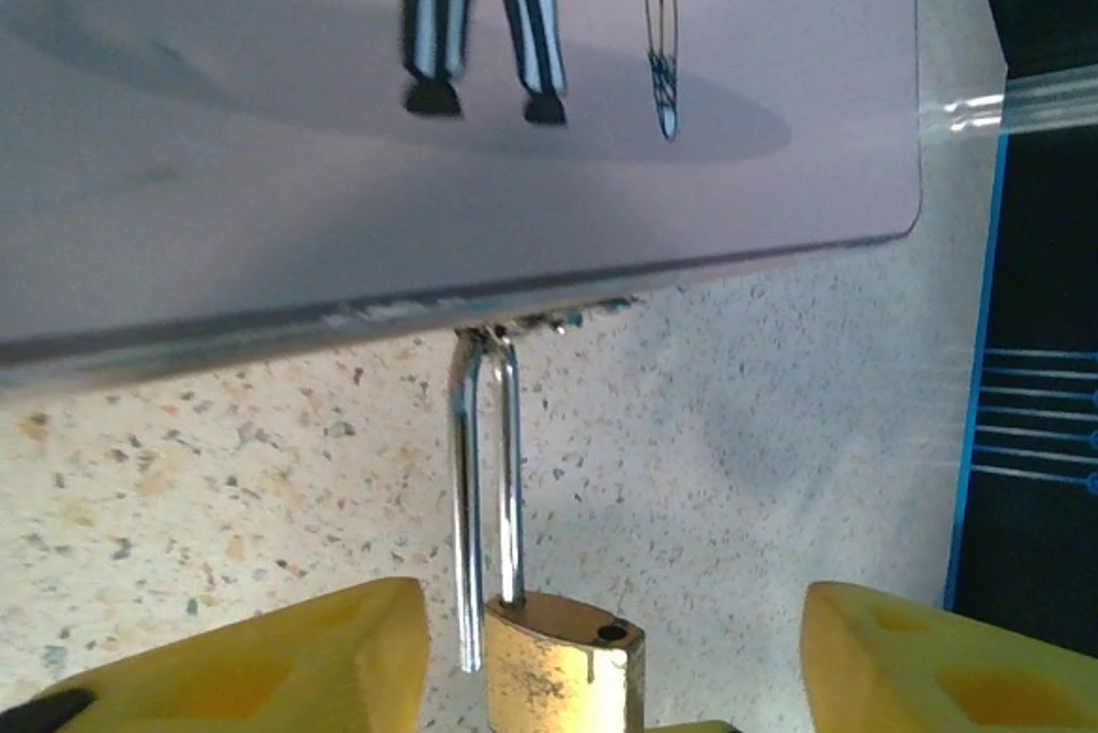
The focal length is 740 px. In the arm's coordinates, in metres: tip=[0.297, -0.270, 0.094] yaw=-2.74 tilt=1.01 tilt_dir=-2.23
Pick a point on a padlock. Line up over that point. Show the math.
Padlock: pixel (562, 658)
Where the gripper would land: (269, 512)
Offset right in the image ≈ 0.015 m
Offset up in the image ≈ -0.017 m
Image right, in the arm's axes = (cos(yaw), sin(yaw)) = (cos(-2.74), sin(-2.74)) = (-0.920, -0.391)
Image up, in the arm's axes = (-sin(yaw), cos(yaw)) = (0.391, -0.920)
Move = offset right × image right + offset up × image up = 0.015 × (-0.920, -0.391) + (-0.017) × (0.391, -0.920) = (-0.020, 0.010) m
Target = tip + move = (0.297, -0.270) + (-0.020, 0.010) = (0.277, -0.260) m
Distance to move = √((-0.020)² + 0.010²) = 0.022 m
Already lined up (within 0.02 m)? 0.022 ≥ 0.02, so no
